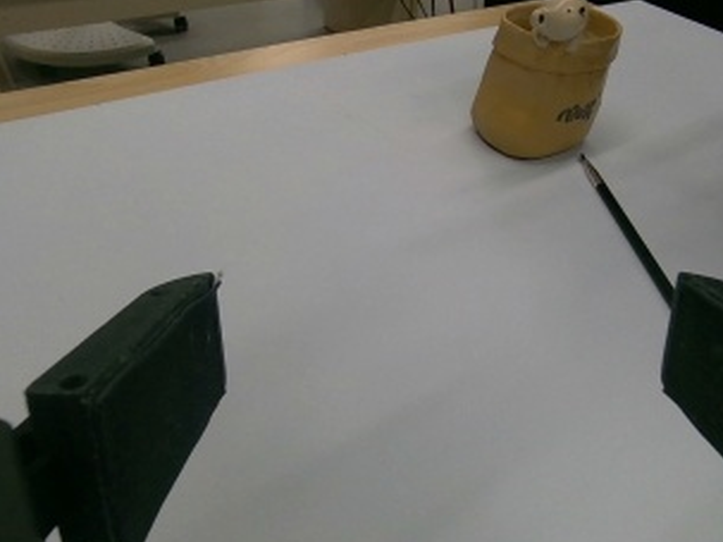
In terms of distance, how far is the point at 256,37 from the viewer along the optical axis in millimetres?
2016

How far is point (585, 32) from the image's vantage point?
0.335m

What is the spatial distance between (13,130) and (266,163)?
17.2cm

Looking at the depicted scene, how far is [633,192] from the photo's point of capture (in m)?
0.316

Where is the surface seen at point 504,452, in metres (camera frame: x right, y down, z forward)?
(0.055, 0.069, 0.195)

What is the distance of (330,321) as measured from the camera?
0.787 ft

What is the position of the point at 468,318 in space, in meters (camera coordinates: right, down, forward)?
(0.051, 0.022, 0.242)

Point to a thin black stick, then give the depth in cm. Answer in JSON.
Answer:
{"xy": [626, 225], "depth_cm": 28.8}

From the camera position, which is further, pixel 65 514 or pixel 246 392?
pixel 246 392

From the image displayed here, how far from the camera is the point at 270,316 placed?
0.242 meters

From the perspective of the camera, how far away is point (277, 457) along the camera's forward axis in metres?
0.193

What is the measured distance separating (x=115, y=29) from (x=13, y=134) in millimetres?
1670

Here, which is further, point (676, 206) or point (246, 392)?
point (676, 206)

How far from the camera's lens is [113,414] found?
0.210 feet

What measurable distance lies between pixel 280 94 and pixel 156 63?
1627 millimetres

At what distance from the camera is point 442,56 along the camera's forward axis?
18.05 inches

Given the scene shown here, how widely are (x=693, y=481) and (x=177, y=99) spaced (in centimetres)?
38.8

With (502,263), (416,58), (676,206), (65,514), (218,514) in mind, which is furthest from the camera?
(416,58)
